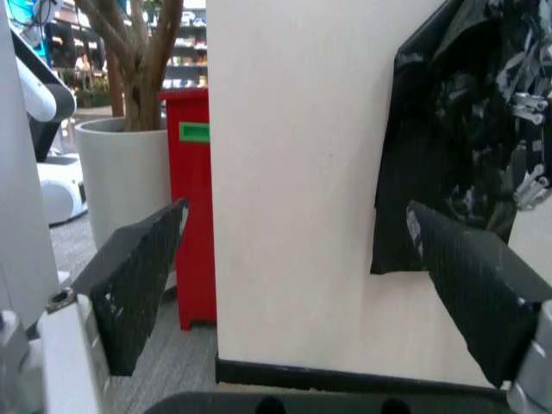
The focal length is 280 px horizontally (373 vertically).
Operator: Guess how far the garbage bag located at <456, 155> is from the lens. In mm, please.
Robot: About 542 mm.
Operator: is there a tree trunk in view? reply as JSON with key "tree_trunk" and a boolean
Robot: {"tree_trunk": true}
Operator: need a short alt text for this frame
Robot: Robot gripper facing a pale panel indoors
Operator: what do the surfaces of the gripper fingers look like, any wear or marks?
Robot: They're dark and scuffed, with small pale scratches and chips along the edges.
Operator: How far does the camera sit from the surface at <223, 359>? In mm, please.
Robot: About 775 mm.
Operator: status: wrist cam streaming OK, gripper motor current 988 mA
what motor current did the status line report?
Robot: The status line reported a gripper motor current of 988 mA.
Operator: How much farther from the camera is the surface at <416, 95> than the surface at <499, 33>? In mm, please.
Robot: About 86 mm.
